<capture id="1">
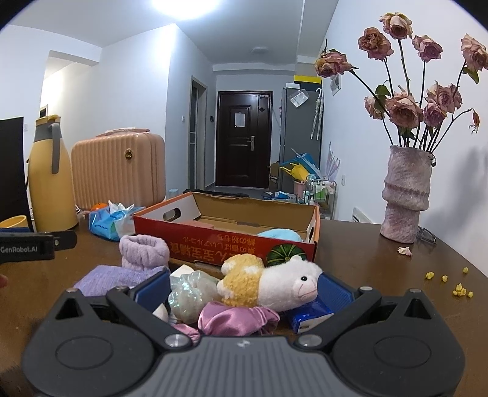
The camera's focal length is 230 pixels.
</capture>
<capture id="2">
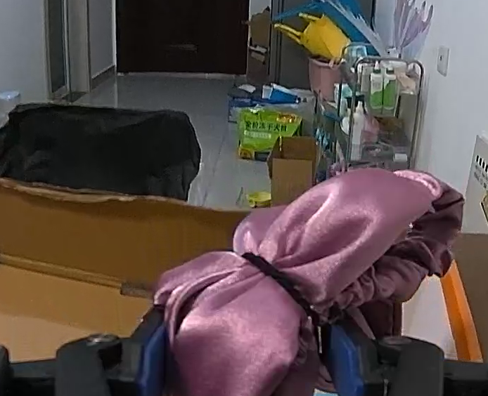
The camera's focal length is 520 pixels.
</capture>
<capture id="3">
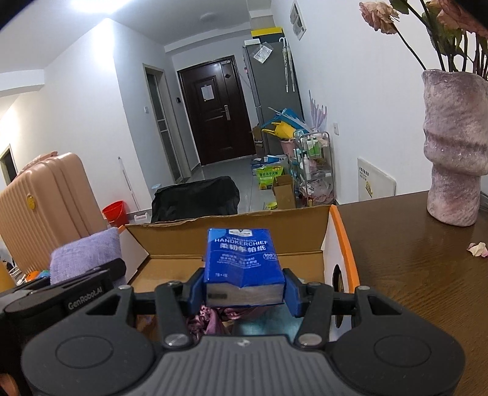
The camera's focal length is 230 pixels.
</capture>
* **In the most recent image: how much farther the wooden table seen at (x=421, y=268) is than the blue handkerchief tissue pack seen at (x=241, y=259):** 82 mm
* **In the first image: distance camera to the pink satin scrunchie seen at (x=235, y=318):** 174 mm
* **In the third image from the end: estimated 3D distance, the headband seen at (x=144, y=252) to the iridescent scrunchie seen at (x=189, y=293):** 115 mm
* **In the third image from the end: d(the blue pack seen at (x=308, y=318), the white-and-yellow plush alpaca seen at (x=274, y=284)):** 55 mm
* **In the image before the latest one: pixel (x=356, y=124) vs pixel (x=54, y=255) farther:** pixel (x=356, y=124)
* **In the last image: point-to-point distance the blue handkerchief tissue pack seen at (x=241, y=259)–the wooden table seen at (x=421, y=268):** 236 mm
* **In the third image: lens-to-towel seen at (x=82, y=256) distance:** 173 mm
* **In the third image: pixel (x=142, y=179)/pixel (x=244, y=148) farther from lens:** pixel (x=244, y=148)
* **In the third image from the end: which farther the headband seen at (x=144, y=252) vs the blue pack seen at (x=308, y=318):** the headband
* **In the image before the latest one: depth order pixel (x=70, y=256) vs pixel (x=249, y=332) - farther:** pixel (x=70, y=256)
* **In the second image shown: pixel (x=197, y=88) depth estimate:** 4139 mm
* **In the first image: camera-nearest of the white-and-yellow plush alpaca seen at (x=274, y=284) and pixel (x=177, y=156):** the white-and-yellow plush alpaca seen at (x=274, y=284)
